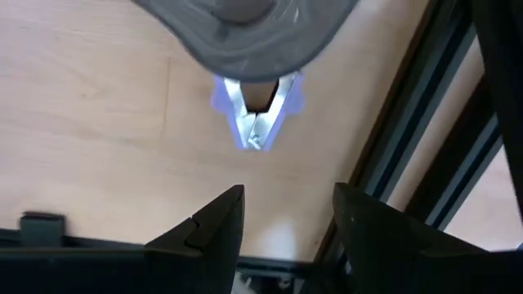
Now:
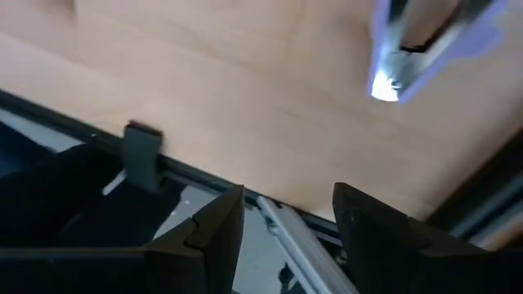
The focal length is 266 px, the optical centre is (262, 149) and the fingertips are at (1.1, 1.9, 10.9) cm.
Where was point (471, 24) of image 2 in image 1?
[290, 89]
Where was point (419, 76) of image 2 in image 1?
[270, 129]
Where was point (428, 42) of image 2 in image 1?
[266, 105]
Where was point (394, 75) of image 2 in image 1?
[252, 131]
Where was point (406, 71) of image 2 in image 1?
[259, 127]
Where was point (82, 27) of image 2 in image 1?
out of view
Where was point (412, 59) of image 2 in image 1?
[260, 118]
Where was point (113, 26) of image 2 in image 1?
out of view
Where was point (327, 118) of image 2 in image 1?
[215, 172]
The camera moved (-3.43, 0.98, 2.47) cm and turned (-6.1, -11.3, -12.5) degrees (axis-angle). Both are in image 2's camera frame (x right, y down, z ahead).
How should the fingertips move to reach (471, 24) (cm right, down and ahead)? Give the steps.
In image 1: (290, 89)
Lens distortion: small
Without the rotation = (290, 89) rotated by (6.1, 11.3, 12.5) degrees = (363, 69)
Disparity in x = 363 - 471 = -108 px
Pixels from centre = 363 - 262 = 101 px
Depth = (focal length × move right - pixels from centre × move ahead) / disparity = (266 × (-3.43) - 101 × 2.47) / (-108) = (-912.38 - 249.47) / (-108) = -1161.85 / (-108) = 10.8 cm
Right of the camera = (x - centre x) × depth / focal length = (471 - 262) × 10.8 / 266 = 8.5 cm
Down from the camera = (y - centre y) × depth / focal length = (24 - 149) × 10.8 / 266 = -5.1 cm
From the fingertips = (right, down, depth) - fingertips = (8.5, -5.1, 10.8) - (1.1, 1.9, 10.9) = (7.4, -7.0, -0.1) cm
Would the fingertips close on that exact spot? no
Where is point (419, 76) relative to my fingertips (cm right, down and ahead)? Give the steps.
In image 1: (270, 129)
Lens distortion: small
Without the rotation = (270, 129) rotated by (6.1, 11.3, 12.5) degrees = (331, 108)
Disparity in x = 331 - 419 = -88 px
Pixels from centre = 331 - 262 = 69 px
Depth = (focal length × move right - pixels from centre × move ahead) / disparity = (266 × (-3.43) - 69 × 2.47) / (-88) = (-912.38 - 170.43) / (-88) = -1082.81 / (-88) = 12.3 cm
Right of the camera = (x - centre x) × depth / focal length = (419 - 262) × 12.3 / 266 = 7.3 cm
Down from the camera = (y - centre y) × depth / focal length = (76 - 149) × 12.3 / 266 = -3.4 cm
From the fingertips = (right, down, depth) - fingertips = (7.3, -3.4, 12.3) - (1.1, 1.9, 10.9) = (6.2, -5.3, 1.4) cm
Would the fingertips close on that exact spot? no
